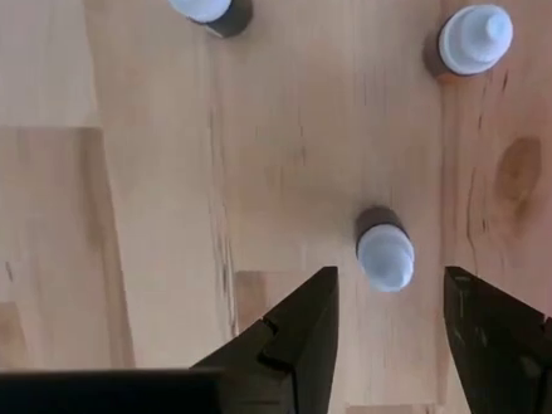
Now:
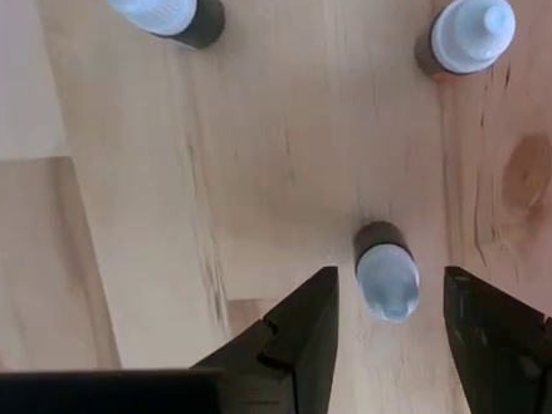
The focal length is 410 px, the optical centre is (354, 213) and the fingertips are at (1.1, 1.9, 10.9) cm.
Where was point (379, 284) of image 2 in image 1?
[377, 259]
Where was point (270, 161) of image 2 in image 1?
[284, 145]
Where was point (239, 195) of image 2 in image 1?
[253, 175]
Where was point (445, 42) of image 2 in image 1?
[452, 46]
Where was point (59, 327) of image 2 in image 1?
[75, 290]
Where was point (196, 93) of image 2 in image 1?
[220, 78]
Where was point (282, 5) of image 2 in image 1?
[305, 2]
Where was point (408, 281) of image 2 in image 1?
[404, 257]
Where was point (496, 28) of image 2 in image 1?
[495, 35]
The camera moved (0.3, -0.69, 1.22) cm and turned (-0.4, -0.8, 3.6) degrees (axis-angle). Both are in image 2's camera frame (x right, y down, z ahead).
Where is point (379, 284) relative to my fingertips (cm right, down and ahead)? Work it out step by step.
Match in image 1: (377, 259)
Lens distortion: small
Corrected for the turn = (377, 259) rotated by (0.4, 0.8, -3.6) degrees = (385, 254)
Parallax in y = 254 − 284 = -30 px
Pixels from centre = 254 − 213 = 41 px
Depth = (focal length × move down − pixels from centre × move ahead) / parallax = (410 × (-0.69) − 41 × 1.22) / (-30) = (-282.9 − 50.02) / (-30) = -332.92 / (-30) = 11.1 cm
Right of the camera = (x − centre x) × depth / focal length = (379 − 354) × 11.1 / 410 = 0.7 cm
Down from the camera = (y − centre y) × depth / focal length = (284 − 213) × 11.1 / 410 = 1.9 cm
From the fingertips = (right, down, depth) − fingertips = (0.7, 1.9, 11.1) − (1.1, 1.9, 10.9) = (-0.4, 0.0, 0.2) cm
Would closing now pinch that exact spot? yes
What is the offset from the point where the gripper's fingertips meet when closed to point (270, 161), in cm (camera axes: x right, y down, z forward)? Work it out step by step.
Match in image 1: (284, 145)
Lens distortion: small
Corrected for the turn = (284, 145) rotated by (0.4, 0.8, -3.6) degrees = (286, 147)
Parallax in x = 286 − 270 = 16 px
Pixels from centre = 286 − 354 = -68 px
Depth = (focal length × move right − pixels from centre × move ahead) / parallax = (410 × 0.3 − (-68) × 1.22) / 16 = (123 − (-82.96)) / 16 = 205.96 / 16 = 12.9 cm
Right of the camera = (x − centre x) × depth / focal length = (270 − 354) × 12.9 / 410 = -2.6 cm
Down from the camera = (y − centre y) × depth / focal length = (161 − 213) × 12.9 / 410 = -1.6 cm
From the fingertips = (right, down, depth) − fingertips = (-2.6, -1.6, 12.9) − (1.1, 1.9, 10.9) = (-3.7, -3.5, 2.0) cm
Would closing now pinch that exact spot? no
